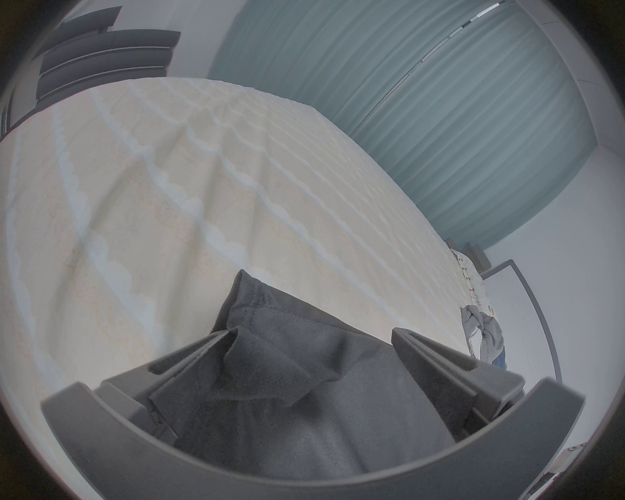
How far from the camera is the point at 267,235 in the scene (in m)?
0.16

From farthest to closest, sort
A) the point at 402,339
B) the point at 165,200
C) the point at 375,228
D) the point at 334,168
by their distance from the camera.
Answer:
the point at 334,168
the point at 375,228
the point at 165,200
the point at 402,339

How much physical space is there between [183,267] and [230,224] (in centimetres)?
5.5

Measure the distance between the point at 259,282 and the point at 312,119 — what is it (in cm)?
77.2

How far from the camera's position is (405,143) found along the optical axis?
1.04 m

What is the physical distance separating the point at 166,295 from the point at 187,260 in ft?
0.09

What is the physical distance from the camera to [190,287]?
0.10 meters

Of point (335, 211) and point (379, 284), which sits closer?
point (379, 284)

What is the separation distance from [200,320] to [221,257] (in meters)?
0.05

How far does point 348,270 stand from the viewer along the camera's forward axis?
201 millimetres

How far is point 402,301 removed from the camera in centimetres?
24.3

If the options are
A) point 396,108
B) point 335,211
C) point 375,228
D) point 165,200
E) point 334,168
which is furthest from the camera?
point 396,108

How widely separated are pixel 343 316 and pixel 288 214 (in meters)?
0.12

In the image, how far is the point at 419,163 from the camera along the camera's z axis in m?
1.09

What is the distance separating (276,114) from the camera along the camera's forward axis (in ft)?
1.26

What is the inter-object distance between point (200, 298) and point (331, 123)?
1078 mm

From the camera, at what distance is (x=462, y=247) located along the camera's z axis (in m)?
1.41

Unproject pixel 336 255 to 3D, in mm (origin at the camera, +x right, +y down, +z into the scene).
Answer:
(30, 6, 203)

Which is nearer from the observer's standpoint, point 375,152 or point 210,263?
point 210,263

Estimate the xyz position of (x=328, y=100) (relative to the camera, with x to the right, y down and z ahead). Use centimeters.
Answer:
(13.3, -114.5, 102.0)

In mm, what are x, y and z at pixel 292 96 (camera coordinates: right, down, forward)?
(-154, -1247, 1073)

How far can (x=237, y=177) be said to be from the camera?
0.561ft

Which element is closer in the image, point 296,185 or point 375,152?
point 296,185
